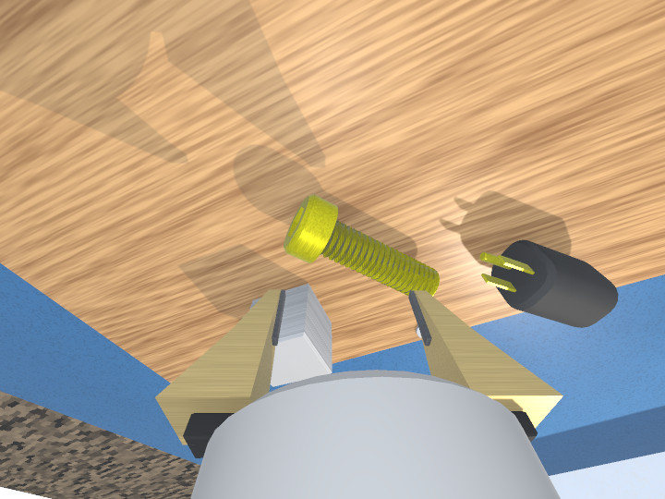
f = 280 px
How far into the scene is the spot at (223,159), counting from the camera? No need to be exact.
Its depth is about 5 in.
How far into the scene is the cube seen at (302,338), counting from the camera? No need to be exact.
Its depth is about 6 in.
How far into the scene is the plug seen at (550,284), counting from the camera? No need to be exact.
Its depth is about 5 in.
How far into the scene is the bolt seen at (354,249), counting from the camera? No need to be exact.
Its depth is about 5 in.
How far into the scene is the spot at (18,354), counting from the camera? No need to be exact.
Its depth is about 9 in.
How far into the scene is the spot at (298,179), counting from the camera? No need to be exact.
Its depth is about 5 in.
